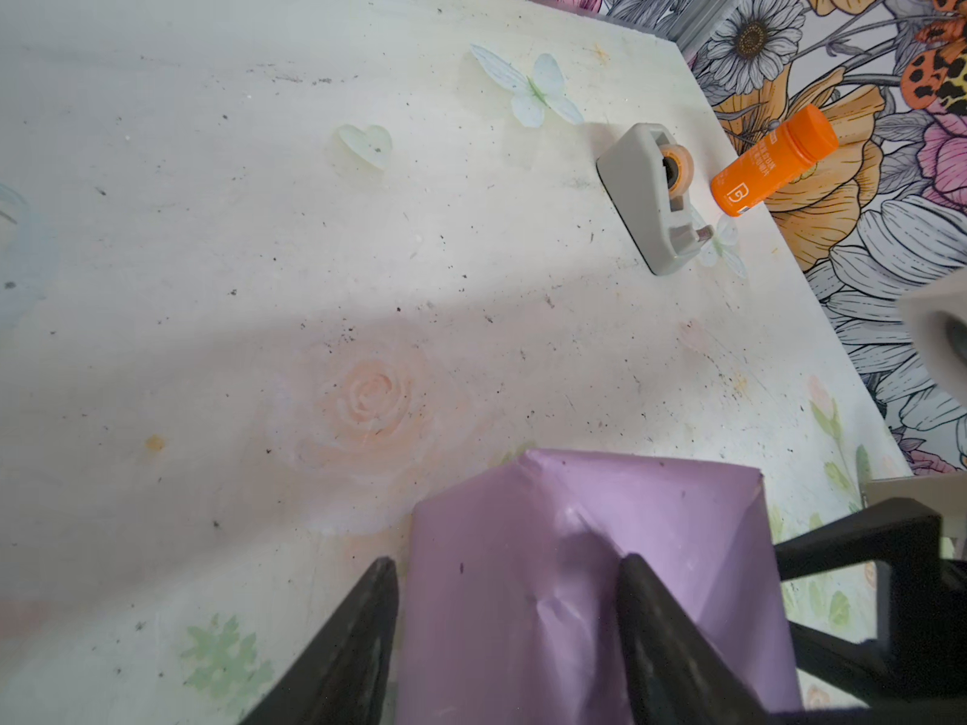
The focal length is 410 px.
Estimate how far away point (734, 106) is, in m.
0.61
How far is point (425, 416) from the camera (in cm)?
22.2
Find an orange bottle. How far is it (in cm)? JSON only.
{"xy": [804, 140], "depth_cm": 40.0}
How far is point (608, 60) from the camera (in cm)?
46.8
